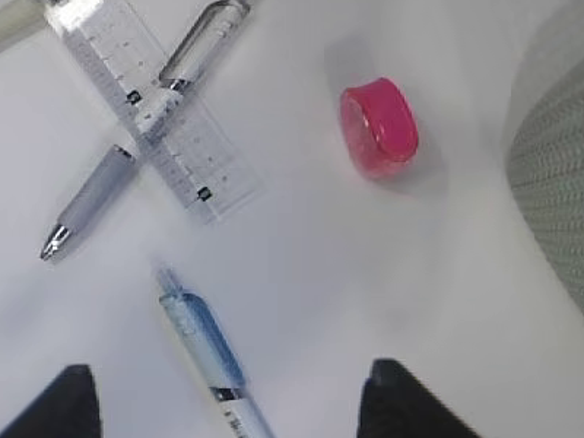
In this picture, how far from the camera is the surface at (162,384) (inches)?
11.6 inches
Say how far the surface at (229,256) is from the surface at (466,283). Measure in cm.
10.6 centimeters
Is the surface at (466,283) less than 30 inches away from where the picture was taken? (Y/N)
Y
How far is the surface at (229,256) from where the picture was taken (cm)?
30.6 centimeters
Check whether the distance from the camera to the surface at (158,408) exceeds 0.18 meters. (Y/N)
Y
